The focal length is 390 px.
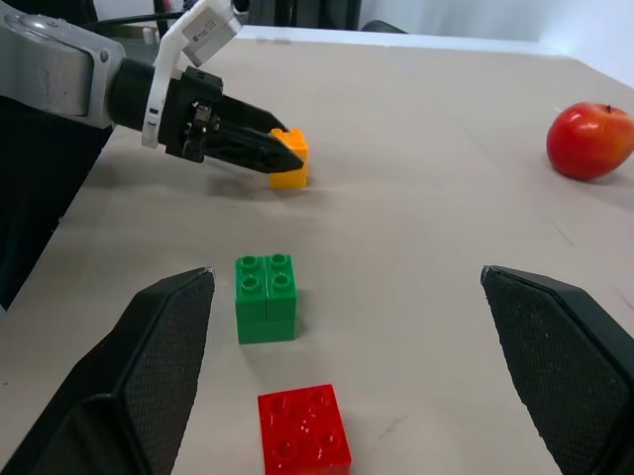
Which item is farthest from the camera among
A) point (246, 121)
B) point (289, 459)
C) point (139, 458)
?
point (246, 121)

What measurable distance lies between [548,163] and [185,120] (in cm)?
35.8

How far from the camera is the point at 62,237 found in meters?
0.261

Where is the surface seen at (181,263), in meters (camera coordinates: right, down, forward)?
(-0.083, 0.017, 0.250)

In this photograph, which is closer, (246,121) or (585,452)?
(585,452)

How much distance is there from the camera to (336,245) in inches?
10.82

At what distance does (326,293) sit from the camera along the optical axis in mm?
242

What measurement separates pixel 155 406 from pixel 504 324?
0.076 metres

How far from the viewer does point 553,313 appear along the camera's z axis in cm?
7.4

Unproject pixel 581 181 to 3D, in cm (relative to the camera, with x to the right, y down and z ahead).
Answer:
(26.3, -5.5, 38.2)

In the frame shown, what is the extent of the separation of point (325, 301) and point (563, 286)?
6.56 inches

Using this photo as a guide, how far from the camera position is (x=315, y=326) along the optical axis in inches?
8.81

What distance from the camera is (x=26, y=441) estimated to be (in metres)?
0.052

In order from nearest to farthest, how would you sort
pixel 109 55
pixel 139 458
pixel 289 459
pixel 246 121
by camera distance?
pixel 139 458, pixel 289 459, pixel 109 55, pixel 246 121

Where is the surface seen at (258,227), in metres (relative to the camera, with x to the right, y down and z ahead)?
(-0.039, -0.007, 0.283)

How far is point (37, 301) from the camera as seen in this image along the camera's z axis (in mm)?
220

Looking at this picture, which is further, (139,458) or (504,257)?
(504,257)

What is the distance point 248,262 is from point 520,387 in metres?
0.149

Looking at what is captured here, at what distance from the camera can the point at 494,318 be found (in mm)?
96

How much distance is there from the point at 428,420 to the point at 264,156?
204 mm

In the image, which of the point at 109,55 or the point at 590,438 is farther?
the point at 109,55

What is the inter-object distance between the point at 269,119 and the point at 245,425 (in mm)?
238

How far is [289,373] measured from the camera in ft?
0.650
